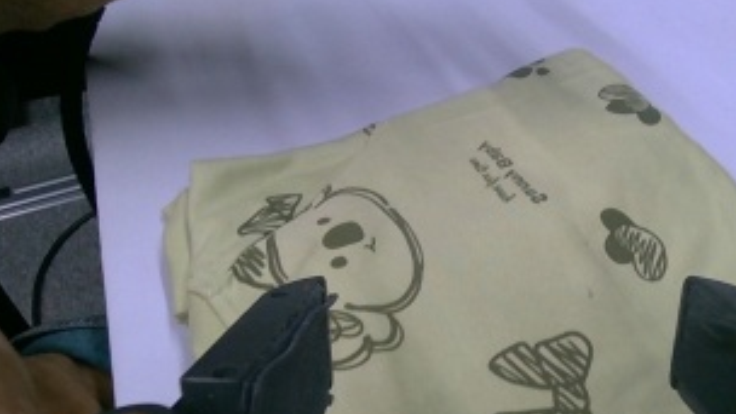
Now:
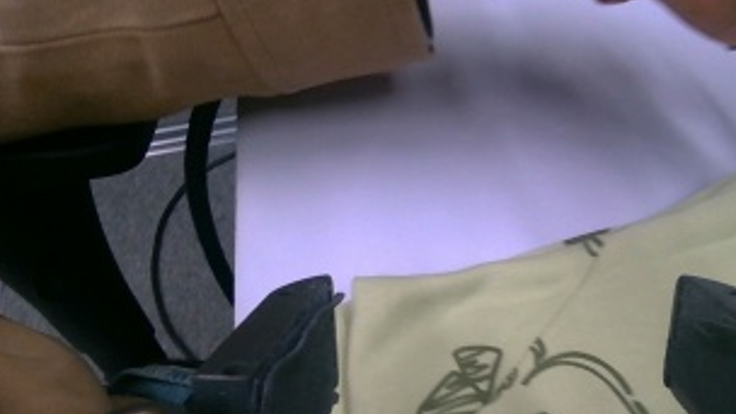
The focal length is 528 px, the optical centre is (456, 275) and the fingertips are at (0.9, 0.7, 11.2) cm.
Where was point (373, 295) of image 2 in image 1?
[205, 170]
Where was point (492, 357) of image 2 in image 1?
[295, 198]
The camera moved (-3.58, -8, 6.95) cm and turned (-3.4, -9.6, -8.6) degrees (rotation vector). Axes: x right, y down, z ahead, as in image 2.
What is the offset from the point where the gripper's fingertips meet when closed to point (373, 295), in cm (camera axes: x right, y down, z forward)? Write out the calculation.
In image 1: (205, 170)
Lens distortion: small
Without the rotation = (205, 170) rotated by (3.4, 9.6, 8.6) degrees = (323, 116)
Disparity in y = 116 - 295 = -179 px
Pixels from centre = 116 - 275 = -159 px
Depth = (focal length · move down - pixels from centre · move ahead) / disparity = (528 · (-8) - (-159) · 6.95) / (-179) = (-4224 - (-1105.05)) / (-179) = -3118.95 / (-179) = 17.4 cm
Right of the camera = (x - centre x) · depth / focal length = (373 - 456) · 17.4 / 528 = -2.7 cm
Down from the camera = (y - centre y) · depth / focal length = (295 - 275) · 17.4 / 528 = 0.7 cm
From the fingertips = (right, down, depth) - fingertips = (-2.7, 0.7, 17.4) - (0.9, 0.7, 11.2) = (-3.6, 0.0, 6.2) cm
Between the fingers? no
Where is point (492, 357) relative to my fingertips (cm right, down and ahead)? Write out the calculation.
In image 1: (295, 198)
Lens distortion: small
Without the rotation = (295, 198) rotated by (3.4, 9.6, 8.6) degrees = (401, 153)
Disparity in y = 153 - 357 = -204 px
Pixels from centre = 153 - 275 = -122 px
Depth = (focal length · move down - pixels from centre · move ahead) / disparity = (528 · (-8) - (-122) · 6.95) / (-204) = (-4224 - (-847.9)) / (-204) = -3376.1 / (-204) = 16.5 cm
Right of the camera = (x - centre x) · depth / focal length = (492 - 456) · 16.5 / 528 = 1.1 cm
Down from the camera = (y - centre y) · depth / focal length = (357 - 275) · 16.5 / 528 = 2.6 cm
From the fingertips = (right, down, depth) - fingertips = (1.1, 2.6, 16.5) - (0.9, 0.7, 11.2) = (0.2, 1.9, 5.3) cm
Between the fingers? no
